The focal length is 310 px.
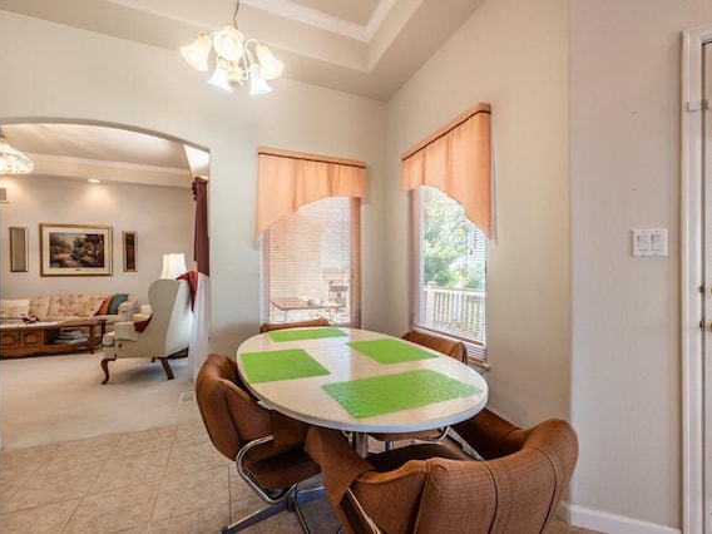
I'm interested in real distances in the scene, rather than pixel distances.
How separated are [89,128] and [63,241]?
8.04 ft

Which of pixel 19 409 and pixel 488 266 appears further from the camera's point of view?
pixel 19 409

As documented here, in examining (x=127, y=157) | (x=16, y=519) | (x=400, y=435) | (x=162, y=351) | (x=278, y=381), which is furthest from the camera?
(x=127, y=157)

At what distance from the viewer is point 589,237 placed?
141cm

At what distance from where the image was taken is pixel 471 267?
209 cm

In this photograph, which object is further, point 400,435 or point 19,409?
point 19,409

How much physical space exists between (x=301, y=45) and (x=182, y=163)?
3.90m

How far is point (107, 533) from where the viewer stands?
55.2 inches

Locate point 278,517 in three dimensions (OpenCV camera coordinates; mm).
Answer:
(-365, 1191, 1501)

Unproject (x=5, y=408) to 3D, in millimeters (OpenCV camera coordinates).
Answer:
(-3000, 1210, 2724)

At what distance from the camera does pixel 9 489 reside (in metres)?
1.68

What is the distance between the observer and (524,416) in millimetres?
1661

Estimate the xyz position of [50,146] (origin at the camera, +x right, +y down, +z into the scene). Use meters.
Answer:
(-4.35, -1.72, 4.53)

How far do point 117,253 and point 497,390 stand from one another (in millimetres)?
6313

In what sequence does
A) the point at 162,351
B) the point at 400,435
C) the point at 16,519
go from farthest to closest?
the point at 162,351
the point at 16,519
the point at 400,435

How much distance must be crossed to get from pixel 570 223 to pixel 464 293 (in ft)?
2.84

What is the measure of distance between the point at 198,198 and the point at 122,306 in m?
3.05

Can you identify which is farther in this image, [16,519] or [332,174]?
[332,174]

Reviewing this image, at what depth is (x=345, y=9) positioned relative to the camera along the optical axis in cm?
232

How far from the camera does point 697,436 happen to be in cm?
128

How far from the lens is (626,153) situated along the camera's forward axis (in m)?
1.36

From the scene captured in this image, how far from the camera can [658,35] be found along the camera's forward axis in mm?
1312

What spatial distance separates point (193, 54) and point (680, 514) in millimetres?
3062
